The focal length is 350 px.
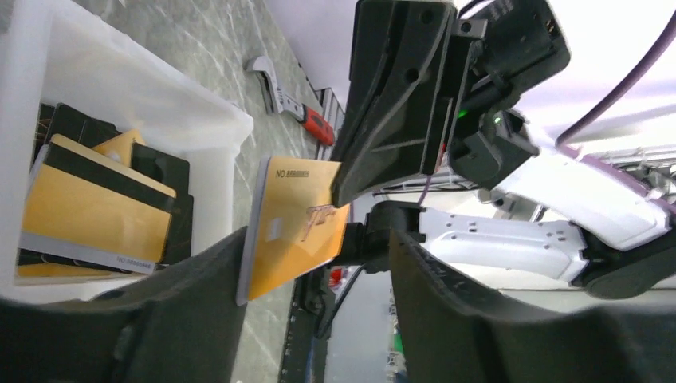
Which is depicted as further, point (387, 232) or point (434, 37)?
point (387, 232)

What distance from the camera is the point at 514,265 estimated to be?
0.42 meters

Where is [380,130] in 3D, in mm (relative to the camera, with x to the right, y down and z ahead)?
(24, -35, 190)

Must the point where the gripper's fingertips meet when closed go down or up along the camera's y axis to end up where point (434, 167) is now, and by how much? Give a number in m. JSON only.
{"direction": "up", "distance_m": 0.035}

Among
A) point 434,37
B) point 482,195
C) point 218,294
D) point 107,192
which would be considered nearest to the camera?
point 218,294

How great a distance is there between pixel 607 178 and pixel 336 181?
31.6 cm

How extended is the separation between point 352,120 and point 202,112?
10.2 centimetres

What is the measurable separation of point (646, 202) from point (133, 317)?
0.45 meters

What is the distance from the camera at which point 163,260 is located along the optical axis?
0.24 meters

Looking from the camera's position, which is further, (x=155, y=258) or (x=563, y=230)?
(x=563, y=230)

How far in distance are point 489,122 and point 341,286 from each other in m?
0.36

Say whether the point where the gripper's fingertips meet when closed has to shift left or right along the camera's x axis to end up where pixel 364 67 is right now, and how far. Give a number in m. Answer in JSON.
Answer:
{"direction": "right", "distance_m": 0.022}

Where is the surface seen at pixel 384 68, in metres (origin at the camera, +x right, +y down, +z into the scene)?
(0.027, -0.070, 0.193)

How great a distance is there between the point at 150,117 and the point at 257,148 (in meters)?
0.17

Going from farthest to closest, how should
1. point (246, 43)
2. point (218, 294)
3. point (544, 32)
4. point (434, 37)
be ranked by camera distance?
point (246, 43)
point (544, 32)
point (434, 37)
point (218, 294)

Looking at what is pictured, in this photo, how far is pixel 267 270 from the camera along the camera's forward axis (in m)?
0.14

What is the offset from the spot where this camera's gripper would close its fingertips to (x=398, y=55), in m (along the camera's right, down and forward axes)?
(0.040, -0.093, 0.040)

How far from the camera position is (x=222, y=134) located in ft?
0.84

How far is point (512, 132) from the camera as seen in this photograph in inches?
12.28

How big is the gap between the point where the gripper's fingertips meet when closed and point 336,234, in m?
0.04

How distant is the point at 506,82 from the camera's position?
27.2 centimetres

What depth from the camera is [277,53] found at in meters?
0.46

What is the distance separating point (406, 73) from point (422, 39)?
19 millimetres

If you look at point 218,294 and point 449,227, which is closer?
point 218,294

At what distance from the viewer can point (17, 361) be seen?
0.140ft

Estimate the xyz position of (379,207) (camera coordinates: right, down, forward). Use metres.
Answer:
(0.058, 0.018, 0.473)

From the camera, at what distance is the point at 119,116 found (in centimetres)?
21.8
